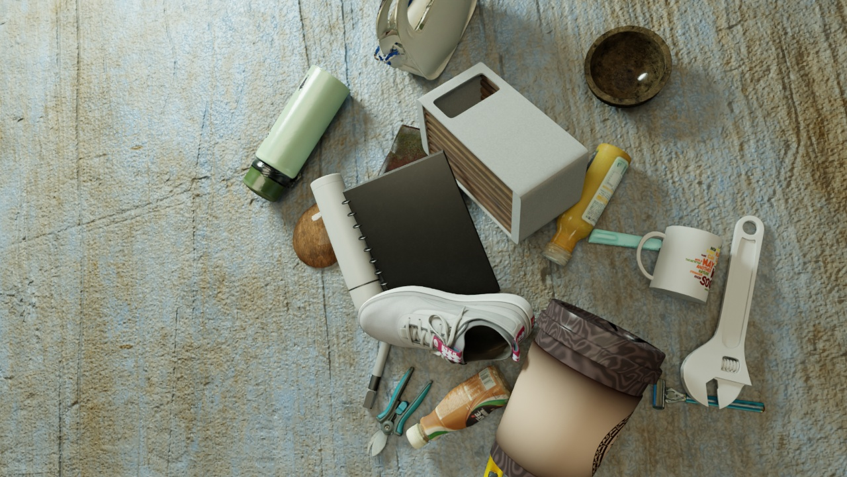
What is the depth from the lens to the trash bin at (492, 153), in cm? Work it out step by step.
Edge pixels: (439, 85), (567, 210)
Real size parallel to the image plane ≈ 25.5 cm
Size in pixels = √((567 − 439)² + (210 − 85)²) = 179 px
Focal length ≈ 610 px
Depth = focal length × real size / size in pixels = 610 × 25.5 / 179 = 86.9 cm
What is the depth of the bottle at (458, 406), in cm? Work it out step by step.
Edge pixels: (408, 441), (505, 380)
Real size parallel to the image plane ≈ 16.8 cm
Size in pixels = √((505 − 408)² + (441 − 380)²) = 115 px
Depth = focal length × real size / size in pixels = 610 × 16.8 / 115 = 89.1 cm
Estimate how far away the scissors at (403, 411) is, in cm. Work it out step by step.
Edge pixels: (413, 371), (367, 444)
Real size parallel to the image plane ≈ 13.3 cm
Size in pixels = √((413 − 367)² + (444 − 371)²) = 86 px
Depth = focal length × real size / size in pixels = 610 × 13.3 / 86 = 94.3 cm
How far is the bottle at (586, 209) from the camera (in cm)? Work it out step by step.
Edge pixels: (618, 147), (555, 263)
Real size parallel to the image plane ≈ 19.4 cm
Size in pixels = √((618 − 555)² + (263 − 147)²) = 132 px
Depth = focal length × real size / size in pixels = 610 × 19.4 / 132 = 89.7 cm
